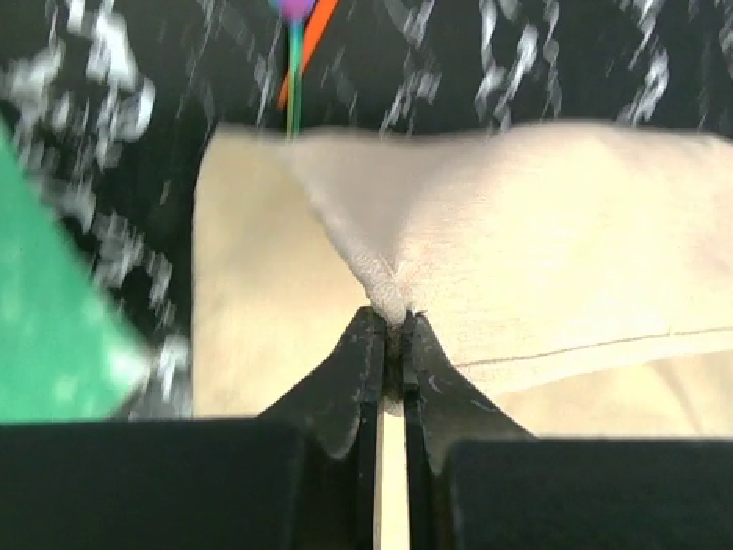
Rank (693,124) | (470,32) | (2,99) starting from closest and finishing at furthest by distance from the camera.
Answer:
1. (2,99)
2. (470,32)
3. (693,124)

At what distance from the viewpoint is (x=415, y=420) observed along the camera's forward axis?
0.273 feet

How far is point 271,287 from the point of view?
28.2 centimetres

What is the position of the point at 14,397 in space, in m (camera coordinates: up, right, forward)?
(-0.040, -0.116, 0.211)

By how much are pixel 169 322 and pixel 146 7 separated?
0.14m

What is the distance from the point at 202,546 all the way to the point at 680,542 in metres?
0.02

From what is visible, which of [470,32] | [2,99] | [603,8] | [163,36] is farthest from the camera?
[603,8]

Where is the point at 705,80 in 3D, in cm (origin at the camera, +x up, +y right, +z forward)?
(13.4, 23.5, 39.9)

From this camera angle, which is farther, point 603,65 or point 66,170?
point 603,65

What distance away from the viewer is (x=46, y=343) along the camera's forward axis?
0.686ft

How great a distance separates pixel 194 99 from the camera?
0.892 feet

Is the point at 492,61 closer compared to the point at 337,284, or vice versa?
the point at 337,284

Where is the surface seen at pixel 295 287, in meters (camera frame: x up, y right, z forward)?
(-0.005, -0.032, 0.285)

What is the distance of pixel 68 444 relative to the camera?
35mm

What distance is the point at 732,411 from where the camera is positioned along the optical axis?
408 millimetres

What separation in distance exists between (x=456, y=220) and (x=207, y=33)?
6.13 inches

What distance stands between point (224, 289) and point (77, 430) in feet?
0.81

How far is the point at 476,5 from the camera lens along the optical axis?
12.87 inches

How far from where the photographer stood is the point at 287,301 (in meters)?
0.28

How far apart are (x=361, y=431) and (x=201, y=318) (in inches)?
8.23

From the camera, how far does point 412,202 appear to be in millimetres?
193

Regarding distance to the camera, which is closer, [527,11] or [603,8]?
[527,11]

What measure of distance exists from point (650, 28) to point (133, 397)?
372 mm
